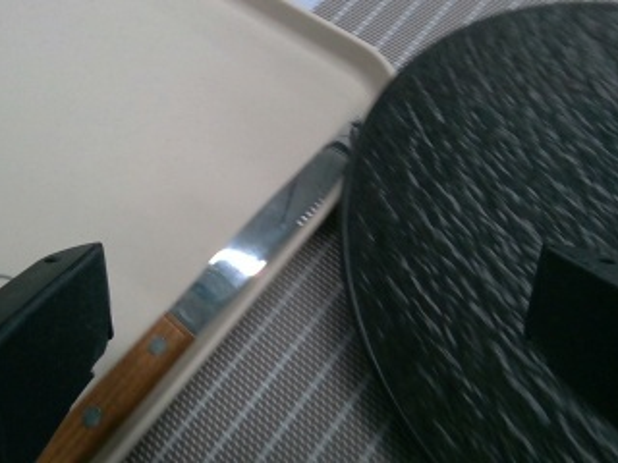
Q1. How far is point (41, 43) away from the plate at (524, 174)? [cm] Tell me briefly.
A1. My estimate is 21.6 cm.

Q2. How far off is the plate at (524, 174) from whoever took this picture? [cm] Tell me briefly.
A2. Roughly 15.9 cm from the viewpoint.

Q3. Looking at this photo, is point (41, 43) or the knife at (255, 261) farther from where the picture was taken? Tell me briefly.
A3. Point (41, 43) is the more distant one.

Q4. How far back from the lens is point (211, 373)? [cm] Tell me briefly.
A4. Close to 13.9 cm.

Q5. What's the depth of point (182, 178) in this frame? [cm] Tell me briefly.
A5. Somewhere near 16.5 cm.

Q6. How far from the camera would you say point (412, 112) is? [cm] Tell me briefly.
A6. It's roughly 15.8 cm from the lens.

